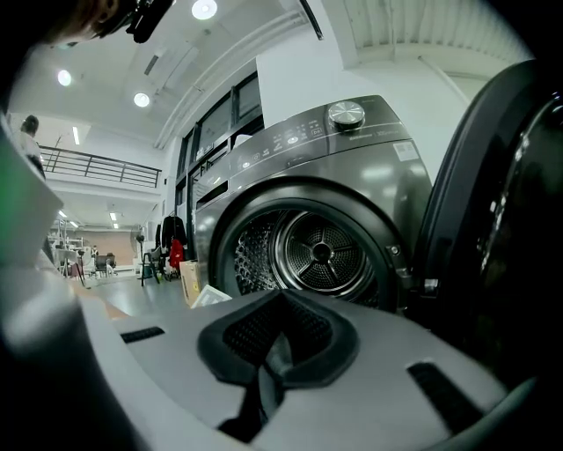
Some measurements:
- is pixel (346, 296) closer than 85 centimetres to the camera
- Yes.
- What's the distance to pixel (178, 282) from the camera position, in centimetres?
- Roughly 211.6 centimetres.
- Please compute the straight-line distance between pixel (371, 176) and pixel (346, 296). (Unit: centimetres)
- Roughly 60.3 centimetres.
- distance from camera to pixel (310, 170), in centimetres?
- Roughly 21.4 centimetres.
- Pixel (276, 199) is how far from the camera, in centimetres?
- Roughly 26.0 centimetres.
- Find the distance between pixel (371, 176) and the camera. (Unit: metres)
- Roughly 0.173 metres.
